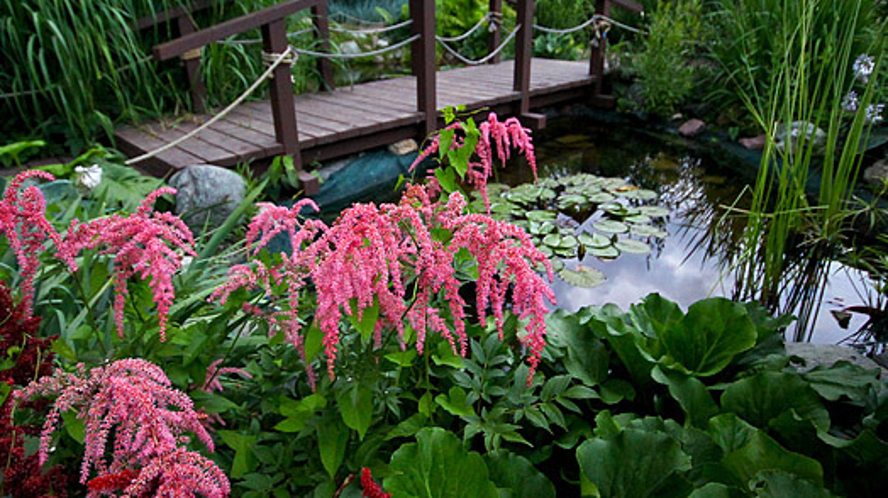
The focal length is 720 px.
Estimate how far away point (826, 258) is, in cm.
253.7
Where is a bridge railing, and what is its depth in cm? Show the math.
Pixel: (419, 26)
Edge pixels: (155, 49), (639, 5)
Apparent span = sqrt((639 - 155)**2 + (49 - 5)**2) = 486 px
Real span ~ 237.5 cm
Depth = focal length * real span / apparent span = 720 * 237.5 / 486 = 351.9 cm
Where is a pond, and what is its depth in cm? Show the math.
Pixel: (656, 226)
Edge pixels: (514, 165), (866, 320)
Apparent span = sqrt((866 - 514)**2 + (320 - 165)**2) = 385 px
Real span ~ 163.6 cm
Depth = focal length * real span / apparent span = 720 * 163.6 / 385 = 306.0 cm
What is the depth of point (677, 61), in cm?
426.4
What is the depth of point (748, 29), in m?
4.158
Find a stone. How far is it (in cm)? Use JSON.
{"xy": [849, 356], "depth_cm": 174.5}
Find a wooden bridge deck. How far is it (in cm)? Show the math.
Pixel: (349, 116)
Edge pixels: (126, 153), (587, 75)
Apparent span = sqrt((587 - 126)**2 + (153 - 75)**2) = 468 px
Real span ~ 237.7 cm
Depth = focal length * real span / apparent span = 720 * 237.7 / 468 = 365.7 cm
